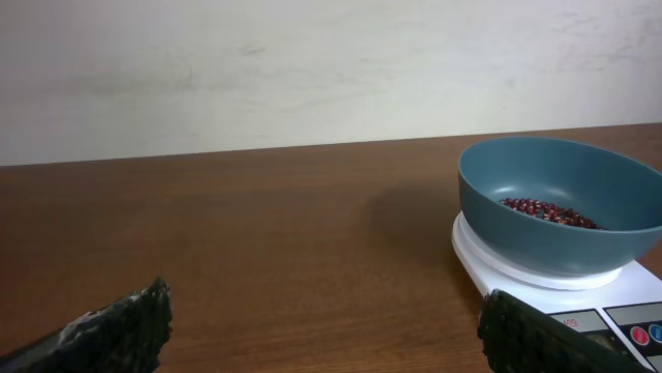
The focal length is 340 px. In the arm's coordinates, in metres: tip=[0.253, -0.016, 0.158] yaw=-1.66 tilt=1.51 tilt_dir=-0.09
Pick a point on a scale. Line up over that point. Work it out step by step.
Scale: at (605, 304)
Spot straight below the gripper: below the picture
Offset right in the picture ≈ 0.217 m
Offset up in the picture ≈ 0.122 m
Picture right, in the arm's axes = (cos(yaw), sin(yaw)) = (cos(-1.66), sin(-1.66)) = (-0.089, -0.996)
Picture up, in the arm's axes = (-sin(yaw), cos(yaw)) = (0.996, -0.089)
Move = offset right × picture right + offset up × picture up = 0.217 × (-0.089, -0.996) + 0.122 × (0.996, -0.089) = (0.102, -0.227) m
New position = tip + move = (0.253, -0.016) + (0.102, -0.227) = (0.355, -0.243) m
Length of the move = √(0.102² + (-0.227)²) = 0.249 m
Lined up before the move (within 0.02 m)? 0.249 ≥ 0.02, so no
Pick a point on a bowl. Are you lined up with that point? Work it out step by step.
Bowl: at (571, 174)
Spot straight below the gripper: below the picture
Offset right in the picture ≈ 0.249 m
Offset up in the picture ≈ 0.245 m
Picture right, in the arm's axes = (cos(yaw), sin(yaw)) = (cos(-1.66), sin(-1.66)) = (-0.089, -0.996)
Picture up, in the arm's axes = (-sin(yaw), cos(yaw)) = (0.996, -0.089)
Move = offset right × picture right + offset up × picture up = 0.249 × (-0.089, -0.996) + 0.245 × (0.996, -0.089) = (0.222, -0.270) m
New position = tip + move = (0.253, -0.016) + (0.222, -0.270) = (0.475, -0.286) m
Length of the move = √(0.222² + (-0.270)²) = 0.350 m
Lined up (within 0.02 m)? 0.350 ≥ 0.02, so no
